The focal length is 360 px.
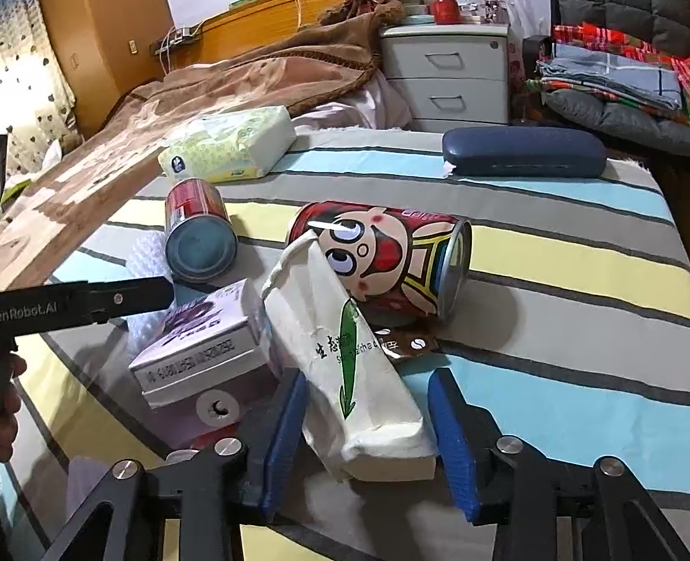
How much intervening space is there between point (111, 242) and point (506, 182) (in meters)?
0.382

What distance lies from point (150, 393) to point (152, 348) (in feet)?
0.056

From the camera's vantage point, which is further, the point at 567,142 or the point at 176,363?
the point at 567,142

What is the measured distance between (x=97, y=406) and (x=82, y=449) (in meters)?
0.031

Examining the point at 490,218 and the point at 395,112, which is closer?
the point at 490,218

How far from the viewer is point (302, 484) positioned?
0.124 metres

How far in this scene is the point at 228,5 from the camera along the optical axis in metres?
1.360

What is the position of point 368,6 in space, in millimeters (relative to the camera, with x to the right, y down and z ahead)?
(64, -897, 904)

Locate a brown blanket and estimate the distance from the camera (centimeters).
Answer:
[199,99], 108.1 centimeters

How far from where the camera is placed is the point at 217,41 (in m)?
1.460

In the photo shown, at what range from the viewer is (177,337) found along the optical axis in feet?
0.388

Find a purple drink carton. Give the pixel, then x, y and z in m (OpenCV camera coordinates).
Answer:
[205, 347], at (-0.047, 0.022, 0.111)

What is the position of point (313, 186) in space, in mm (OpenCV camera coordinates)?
(-27, -81, 299)

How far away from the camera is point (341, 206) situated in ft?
0.569

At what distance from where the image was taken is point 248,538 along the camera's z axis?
4.29 inches

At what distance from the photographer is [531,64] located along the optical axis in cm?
63.3

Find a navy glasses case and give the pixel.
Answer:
(525, 154)

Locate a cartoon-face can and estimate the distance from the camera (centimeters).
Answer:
(389,261), 14.8 centimeters

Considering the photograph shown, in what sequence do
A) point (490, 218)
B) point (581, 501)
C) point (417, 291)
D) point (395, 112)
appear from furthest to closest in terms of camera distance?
point (395, 112), point (490, 218), point (417, 291), point (581, 501)

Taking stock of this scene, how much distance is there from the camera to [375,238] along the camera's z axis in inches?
6.01

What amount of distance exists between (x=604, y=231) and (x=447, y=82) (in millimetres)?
882

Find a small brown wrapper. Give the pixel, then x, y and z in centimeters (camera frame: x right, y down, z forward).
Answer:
(412, 344), at (3.0, 2.9, 15.5)

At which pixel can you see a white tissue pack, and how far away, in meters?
[355, 370], 0.110 meters
